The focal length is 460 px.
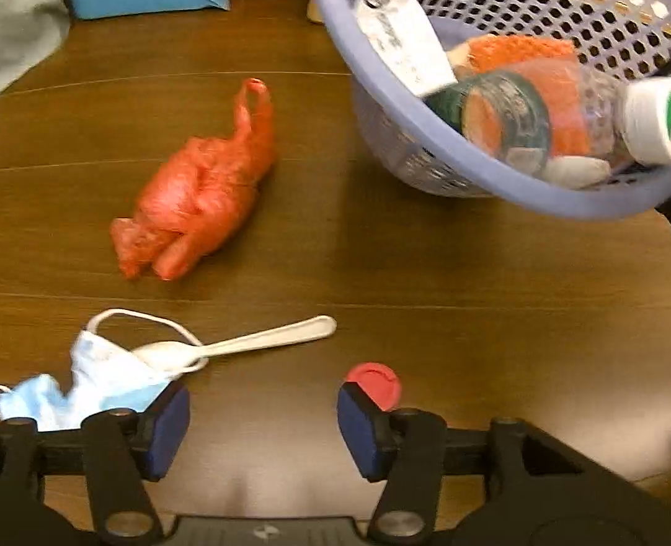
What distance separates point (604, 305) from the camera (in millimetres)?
314

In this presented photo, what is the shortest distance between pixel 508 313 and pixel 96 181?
0.344m

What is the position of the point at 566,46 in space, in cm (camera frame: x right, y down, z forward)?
(15.4, -14.2, 23.9)

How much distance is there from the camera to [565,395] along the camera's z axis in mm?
272

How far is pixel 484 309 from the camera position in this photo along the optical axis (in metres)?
0.305

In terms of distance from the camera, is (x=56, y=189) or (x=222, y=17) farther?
(x=222, y=17)

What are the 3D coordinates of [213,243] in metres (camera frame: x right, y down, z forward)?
(-0.079, -0.019, 0.287)

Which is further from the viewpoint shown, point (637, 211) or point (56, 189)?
point (56, 189)

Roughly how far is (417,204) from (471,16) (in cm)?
16.9

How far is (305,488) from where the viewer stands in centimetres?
23.1

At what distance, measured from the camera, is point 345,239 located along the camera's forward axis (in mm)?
329

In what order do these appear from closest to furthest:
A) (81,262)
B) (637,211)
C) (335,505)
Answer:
(637,211) < (335,505) < (81,262)

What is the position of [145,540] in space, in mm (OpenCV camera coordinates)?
(-25, 38, 51)

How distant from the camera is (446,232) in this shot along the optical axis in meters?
0.341

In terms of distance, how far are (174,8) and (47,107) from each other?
23.3 cm

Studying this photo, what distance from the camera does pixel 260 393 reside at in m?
0.260

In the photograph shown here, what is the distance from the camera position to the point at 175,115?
15.54 inches

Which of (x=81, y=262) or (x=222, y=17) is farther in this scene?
(x=222, y=17)

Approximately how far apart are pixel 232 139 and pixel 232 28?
28.4 centimetres

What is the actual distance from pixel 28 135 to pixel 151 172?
0.556ft

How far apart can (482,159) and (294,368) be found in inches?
6.53

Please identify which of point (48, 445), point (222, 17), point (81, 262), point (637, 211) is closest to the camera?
point (48, 445)

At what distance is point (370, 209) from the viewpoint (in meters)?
0.347
